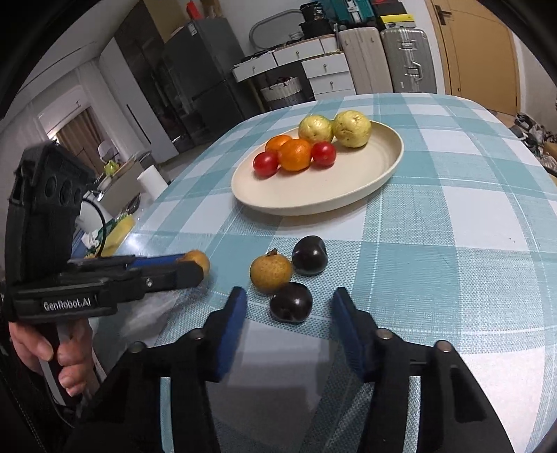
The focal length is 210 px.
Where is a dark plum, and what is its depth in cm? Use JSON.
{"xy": [291, 301], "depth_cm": 12.5}
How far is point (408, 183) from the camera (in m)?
0.184
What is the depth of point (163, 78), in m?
1.863
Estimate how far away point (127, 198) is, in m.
1.031
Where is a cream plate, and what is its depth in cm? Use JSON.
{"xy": [366, 188], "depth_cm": 15.9}
